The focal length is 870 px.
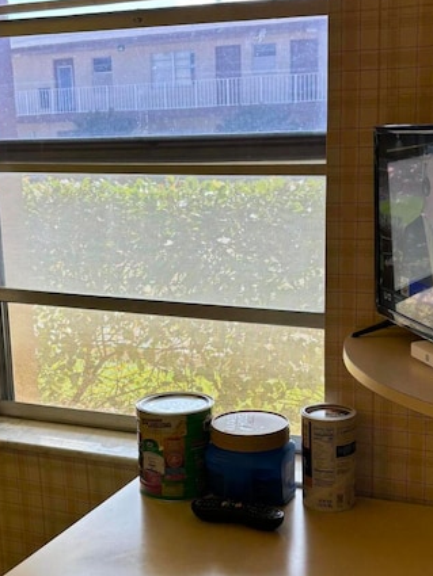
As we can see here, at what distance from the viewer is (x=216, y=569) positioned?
1391 mm

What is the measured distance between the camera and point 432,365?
1.34 metres

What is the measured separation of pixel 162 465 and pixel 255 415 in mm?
210

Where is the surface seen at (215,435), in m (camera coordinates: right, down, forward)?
(0.00, 0.28, 1.62)

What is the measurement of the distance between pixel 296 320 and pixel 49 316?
666 mm

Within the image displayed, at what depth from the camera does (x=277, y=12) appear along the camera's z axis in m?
1.79

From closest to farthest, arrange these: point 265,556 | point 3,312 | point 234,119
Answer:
point 265,556 → point 234,119 → point 3,312

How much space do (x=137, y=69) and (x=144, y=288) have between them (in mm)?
489

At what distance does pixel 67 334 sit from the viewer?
217 cm

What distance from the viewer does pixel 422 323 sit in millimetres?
1390

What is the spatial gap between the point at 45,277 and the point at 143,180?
37cm

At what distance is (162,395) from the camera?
1774 mm

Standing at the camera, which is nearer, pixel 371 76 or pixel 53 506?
pixel 371 76

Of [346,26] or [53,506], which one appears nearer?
[346,26]

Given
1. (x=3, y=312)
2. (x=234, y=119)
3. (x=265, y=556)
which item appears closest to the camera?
(x=265, y=556)

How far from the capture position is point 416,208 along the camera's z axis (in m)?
1.40

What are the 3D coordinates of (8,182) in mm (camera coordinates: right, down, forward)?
(-511, -259, 2175)

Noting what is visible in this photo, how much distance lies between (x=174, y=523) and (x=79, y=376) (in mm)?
690

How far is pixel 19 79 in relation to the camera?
2.11 metres

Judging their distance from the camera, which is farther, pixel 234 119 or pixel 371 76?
pixel 234 119

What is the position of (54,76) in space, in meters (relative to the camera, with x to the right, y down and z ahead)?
(-0.38, -0.49, 2.07)

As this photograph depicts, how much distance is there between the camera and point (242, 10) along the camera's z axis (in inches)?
72.2

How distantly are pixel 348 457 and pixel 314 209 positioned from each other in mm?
536
